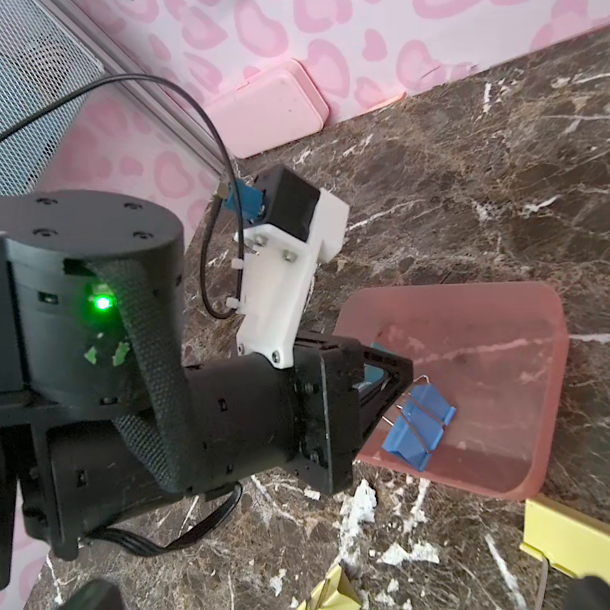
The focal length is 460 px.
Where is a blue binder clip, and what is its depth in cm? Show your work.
Location: (417, 432)
Endpoints: (397, 455), (438, 391)
Span in the image = √((438 − 397)² + (455 − 391)²) = 76 px
Actual span ≈ 5.3 cm
Depth = focal length × actual span ÷ span in the image = 460 × 5.3 ÷ 76 = 32.1 cm
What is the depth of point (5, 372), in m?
0.149
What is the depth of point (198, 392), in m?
0.201
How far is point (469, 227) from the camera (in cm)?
40.7
